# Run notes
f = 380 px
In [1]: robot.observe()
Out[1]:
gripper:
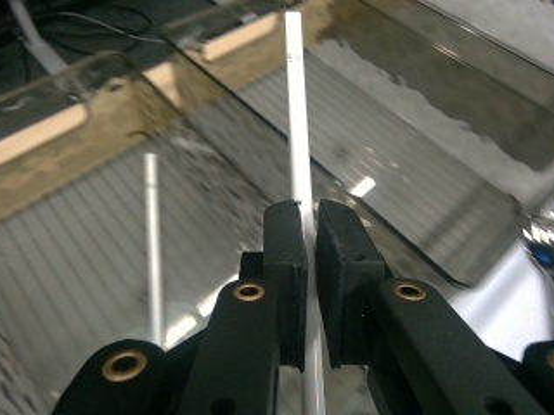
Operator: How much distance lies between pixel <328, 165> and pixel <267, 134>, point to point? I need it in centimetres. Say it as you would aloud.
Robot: nine centimetres
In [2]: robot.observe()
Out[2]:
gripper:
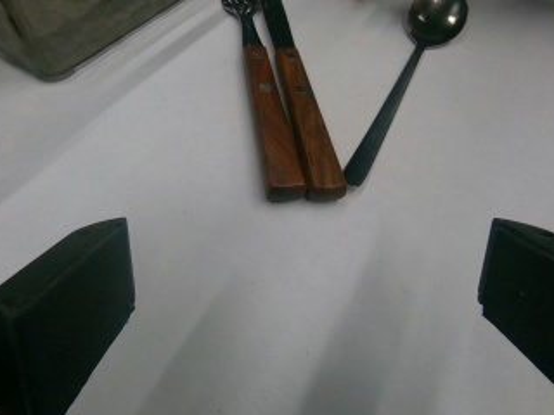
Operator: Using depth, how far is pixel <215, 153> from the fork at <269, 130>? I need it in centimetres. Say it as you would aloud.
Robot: three centimetres
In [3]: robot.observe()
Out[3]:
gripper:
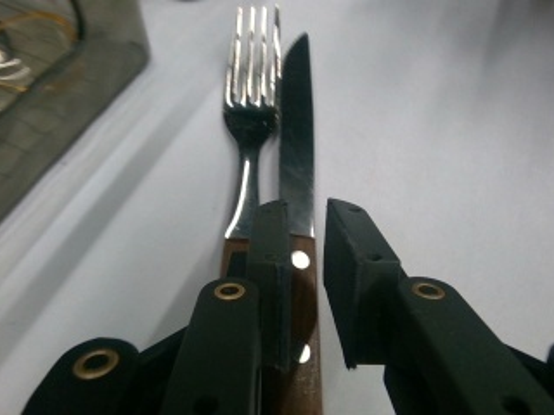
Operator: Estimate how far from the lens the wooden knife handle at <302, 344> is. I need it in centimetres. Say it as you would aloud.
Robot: nine centimetres
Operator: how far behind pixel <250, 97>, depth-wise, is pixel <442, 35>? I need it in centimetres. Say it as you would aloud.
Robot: three centimetres
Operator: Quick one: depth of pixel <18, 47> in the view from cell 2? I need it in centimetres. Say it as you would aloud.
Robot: seventeen centimetres
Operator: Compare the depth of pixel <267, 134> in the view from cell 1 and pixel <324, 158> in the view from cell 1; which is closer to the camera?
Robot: pixel <267, 134> in the view from cell 1
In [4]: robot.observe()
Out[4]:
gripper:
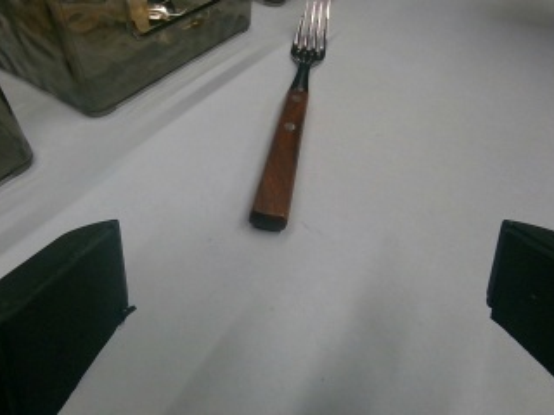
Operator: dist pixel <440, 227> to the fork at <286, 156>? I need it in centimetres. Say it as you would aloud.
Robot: eight centimetres
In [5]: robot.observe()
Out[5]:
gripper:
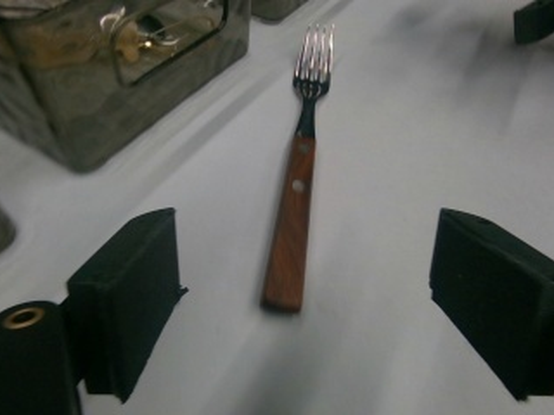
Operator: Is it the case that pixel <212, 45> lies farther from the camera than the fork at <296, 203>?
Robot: yes
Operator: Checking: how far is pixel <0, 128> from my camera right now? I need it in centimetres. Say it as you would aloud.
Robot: nineteen centimetres
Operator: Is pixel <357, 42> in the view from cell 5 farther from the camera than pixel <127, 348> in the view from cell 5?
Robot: yes
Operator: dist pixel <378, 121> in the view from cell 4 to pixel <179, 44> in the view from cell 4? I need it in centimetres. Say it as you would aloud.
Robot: thirteen centimetres
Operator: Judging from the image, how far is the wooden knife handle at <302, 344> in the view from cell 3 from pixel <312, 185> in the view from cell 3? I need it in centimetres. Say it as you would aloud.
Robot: six centimetres
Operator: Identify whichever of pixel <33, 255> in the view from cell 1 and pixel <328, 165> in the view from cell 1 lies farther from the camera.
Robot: pixel <328, 165> in the view from cell 1
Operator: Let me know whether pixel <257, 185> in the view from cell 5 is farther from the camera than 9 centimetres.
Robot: yes
